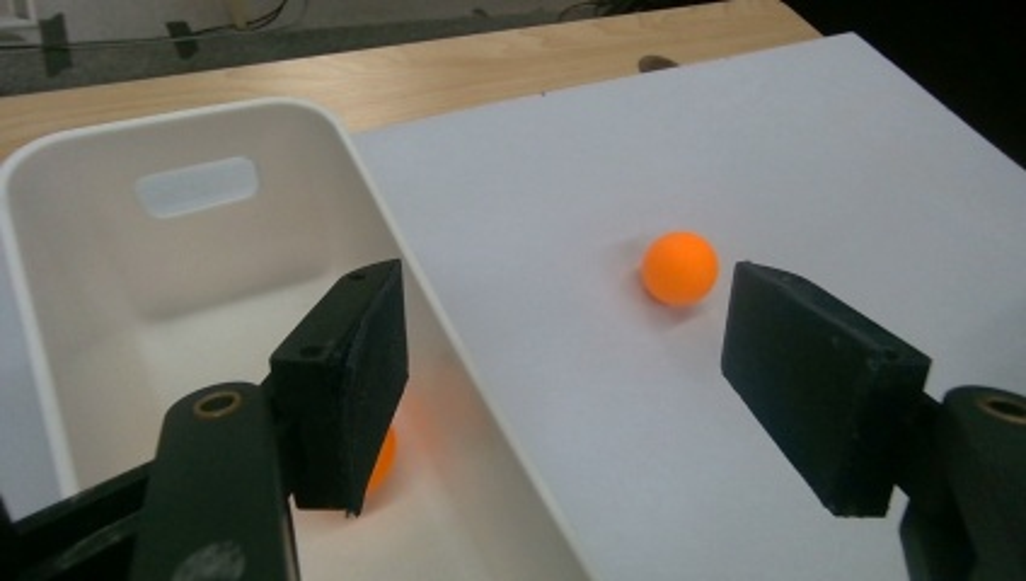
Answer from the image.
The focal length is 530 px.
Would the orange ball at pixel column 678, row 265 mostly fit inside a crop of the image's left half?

no

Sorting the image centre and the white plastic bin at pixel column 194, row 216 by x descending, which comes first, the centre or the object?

the centre

